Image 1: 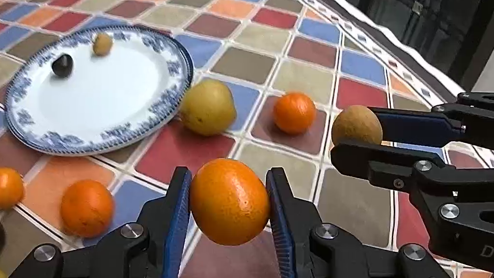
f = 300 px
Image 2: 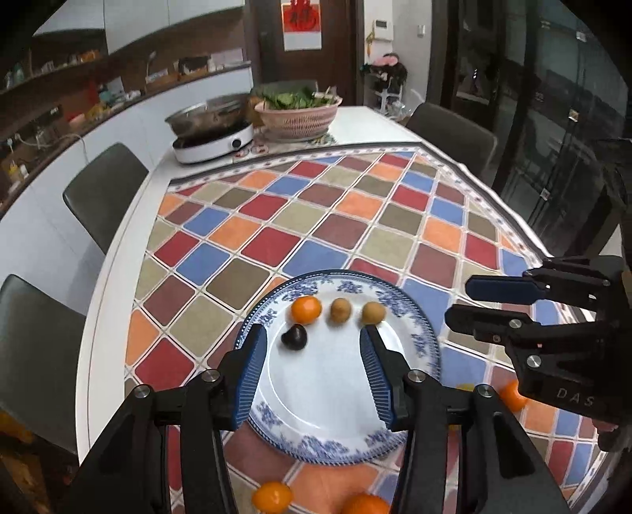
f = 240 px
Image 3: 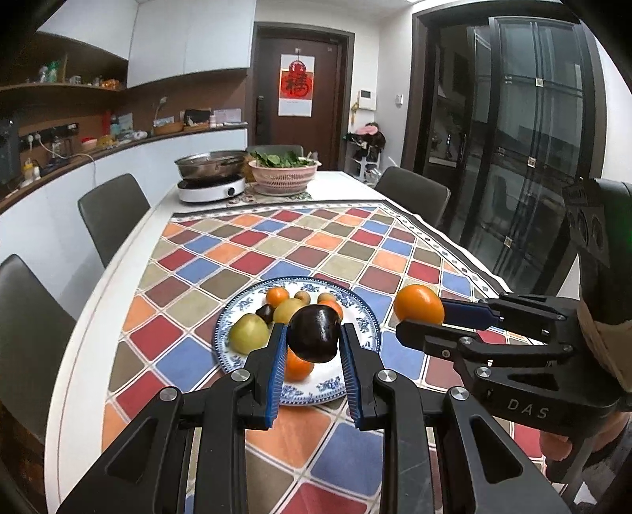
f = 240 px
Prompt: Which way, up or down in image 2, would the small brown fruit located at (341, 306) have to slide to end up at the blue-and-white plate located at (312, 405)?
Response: Down

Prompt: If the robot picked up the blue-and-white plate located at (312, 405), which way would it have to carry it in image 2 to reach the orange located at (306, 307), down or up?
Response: Up

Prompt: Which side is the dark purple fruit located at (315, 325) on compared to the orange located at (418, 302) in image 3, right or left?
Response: Left

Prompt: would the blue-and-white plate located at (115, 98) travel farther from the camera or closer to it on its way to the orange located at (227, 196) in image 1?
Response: Closer

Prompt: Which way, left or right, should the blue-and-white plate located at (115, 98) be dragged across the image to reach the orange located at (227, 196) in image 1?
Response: Right

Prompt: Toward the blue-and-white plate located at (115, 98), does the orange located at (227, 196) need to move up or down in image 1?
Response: Up

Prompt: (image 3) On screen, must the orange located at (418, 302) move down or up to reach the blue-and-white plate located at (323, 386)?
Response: Down

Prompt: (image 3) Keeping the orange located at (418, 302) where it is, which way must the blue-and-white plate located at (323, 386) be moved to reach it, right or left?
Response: Right

